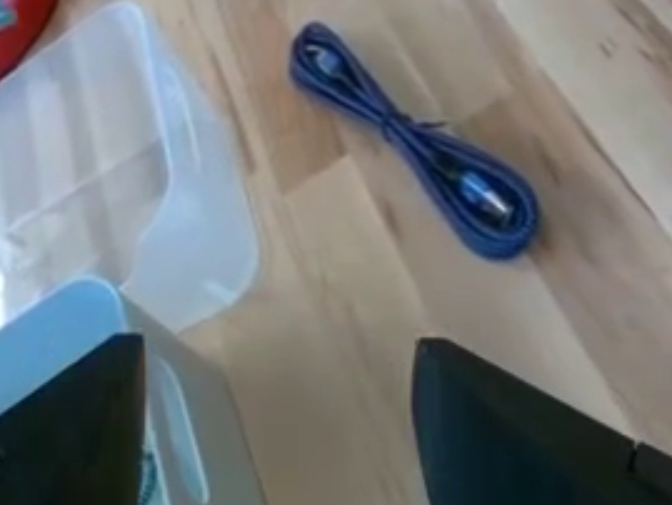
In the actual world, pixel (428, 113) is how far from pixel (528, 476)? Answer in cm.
30.5
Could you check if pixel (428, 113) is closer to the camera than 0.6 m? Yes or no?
Yes.
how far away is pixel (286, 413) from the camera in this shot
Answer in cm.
34.0
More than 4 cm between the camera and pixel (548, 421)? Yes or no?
Yes.
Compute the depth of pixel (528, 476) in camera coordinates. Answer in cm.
7.9
